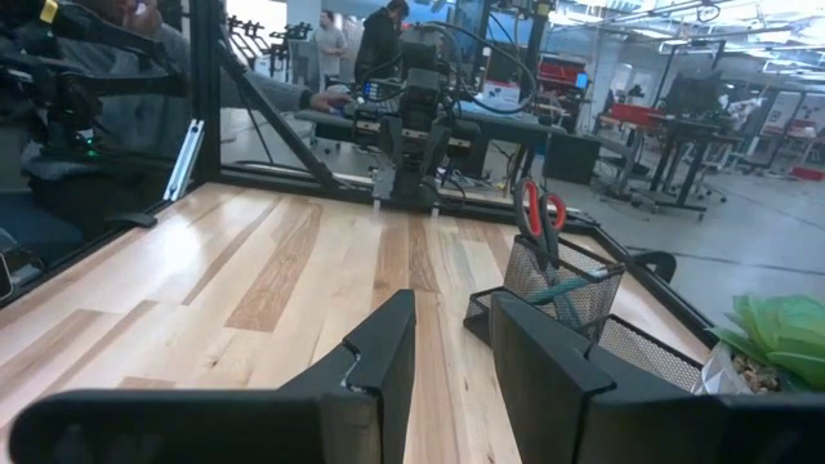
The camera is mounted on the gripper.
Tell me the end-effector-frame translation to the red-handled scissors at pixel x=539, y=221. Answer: Right 0.118 metres, then down 0.082 metres, then forward 0.310 metres.
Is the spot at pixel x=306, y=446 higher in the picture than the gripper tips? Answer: No.
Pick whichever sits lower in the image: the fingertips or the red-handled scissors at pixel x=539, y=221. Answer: The fingertips.
